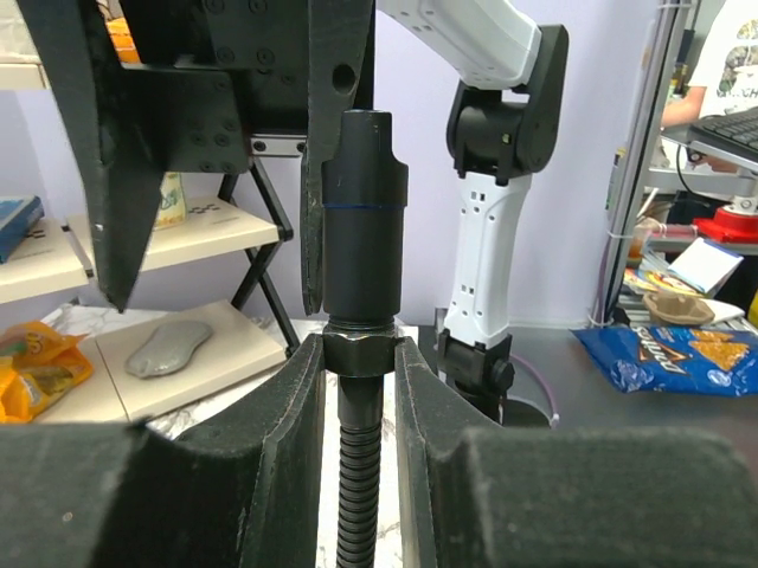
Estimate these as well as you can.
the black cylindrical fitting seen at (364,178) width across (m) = 0.02
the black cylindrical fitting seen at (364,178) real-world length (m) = 0.06
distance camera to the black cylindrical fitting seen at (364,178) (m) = 0.12
